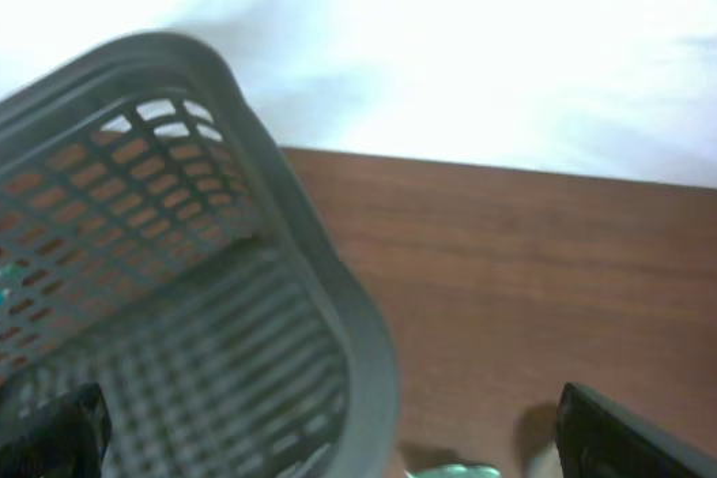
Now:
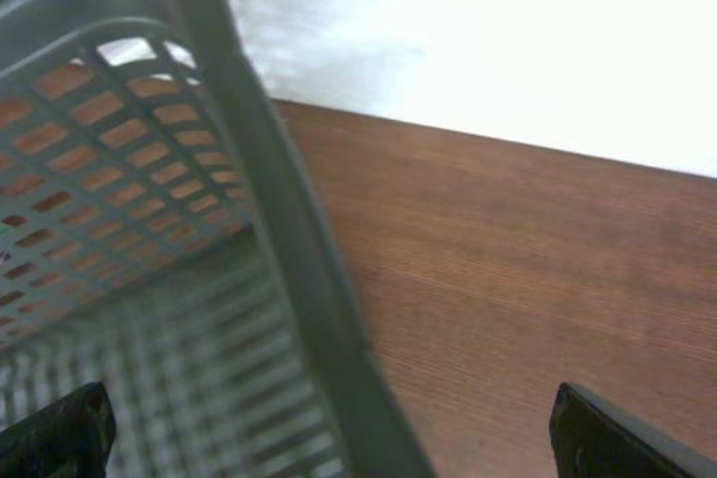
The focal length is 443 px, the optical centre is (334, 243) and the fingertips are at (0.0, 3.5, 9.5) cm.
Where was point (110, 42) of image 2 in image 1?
[145, 103]
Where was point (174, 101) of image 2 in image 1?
[184, 142]
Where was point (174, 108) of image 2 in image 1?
[184, 147]
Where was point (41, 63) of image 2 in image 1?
[96, 122]
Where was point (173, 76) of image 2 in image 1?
[186, 124]
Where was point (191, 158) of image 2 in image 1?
[192, 187]
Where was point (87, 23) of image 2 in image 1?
[131, 94]
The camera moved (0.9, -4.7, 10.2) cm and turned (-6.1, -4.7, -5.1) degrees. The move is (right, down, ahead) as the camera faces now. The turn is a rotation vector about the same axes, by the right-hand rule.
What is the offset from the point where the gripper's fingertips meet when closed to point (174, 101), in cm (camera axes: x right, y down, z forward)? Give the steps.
Match in image 1: (184, 142)
Lens distortion: small
Without the rotation = (184, 142) rotated by (6.1, 4.7, 5.1) degrees = (231, 82)
Parallax in x = 231 − 174 = 57 px
Pixels from centre = 231 − 334 = -103 px
Depth = (focal length × move right − pixels from centre × move ahead) / parallax = (443 × 0.9 − (-103) × 10.2) / 57 = (398.7 − (-1050.6)) / 57 = 1449.3 / 57 = 25.4 cm
Right of the camera = (x − centre x) × depth / focal length = (174 − 334) × 25.4 / 443 = -9.2 cm
Down from the camera = (y − centre y) × depth / focal length = (101 − 243) × 25.4 / 443 = -8.1 cm
Offset = (right, down, depth) − fingertips = (-9.2, -8.1, 25.4) − (0.0, 3.5, 9.5) = (-9.2, -11.6, 15.9) cm
Is that point where the fingertips would close? no
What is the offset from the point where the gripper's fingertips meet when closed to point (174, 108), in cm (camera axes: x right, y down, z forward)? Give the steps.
Match in image 1: (184, 147)
Lens distortion: small
Without the rotation = (184, 147) rotated by (6.1, 4.7, 5.1) degrees = (231, 88)
Parallax in x = 231 − 174 = 57 px
Pixels from centre = 231 − 334 = -103 px
Depth = (focal length × move right − pixels from centre × move ahead) / parallax = (443 × 0.9 − (-103) × 10.2) / 57 = (398.7 − (-1050.6)) / 57 = 1449.3 / 57 = 25.4 cm
Right of the camera = (x − centre x) × depth / focal length = (174 − 334) × 25.4 / 443 = -9.2 cm
Down from the camera = (y − centre y) × depth / focal length = (108 − 243) × 25.4 / 443 = -7.7 cm
Offset = (right, down, depth) − fingertips = (-9.2, -7.7, 25.4) − (0.0, 3.5, 9.5) = (-9.2, -11.2, 15.9) cm
Is that point where the fingertips would close? no
